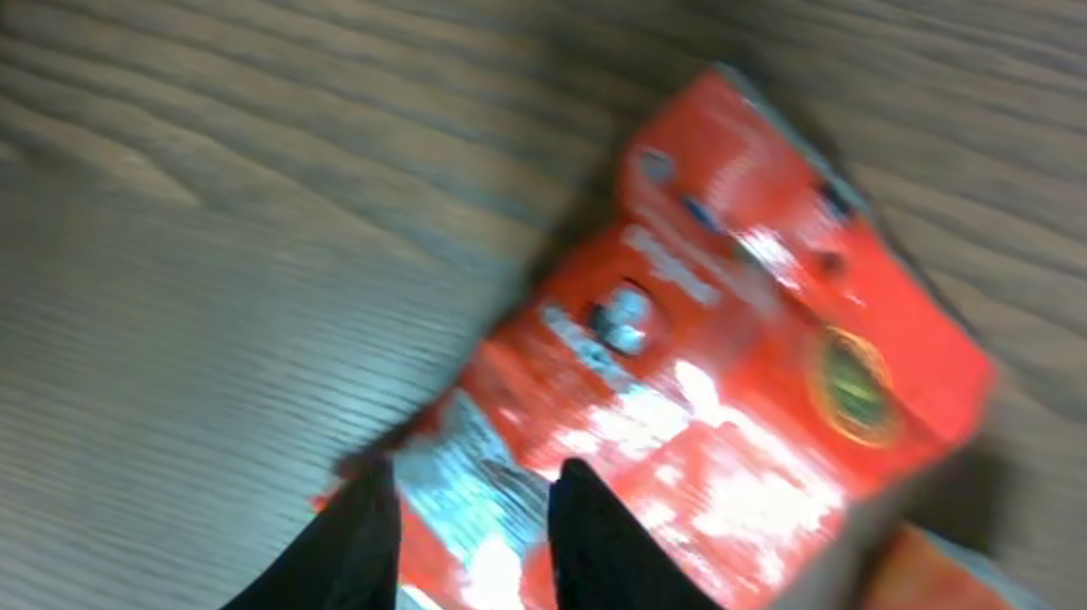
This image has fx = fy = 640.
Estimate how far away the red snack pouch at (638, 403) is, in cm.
16.9
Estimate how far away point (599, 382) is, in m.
0.162
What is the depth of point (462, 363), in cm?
18.9
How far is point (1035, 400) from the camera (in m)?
0.174
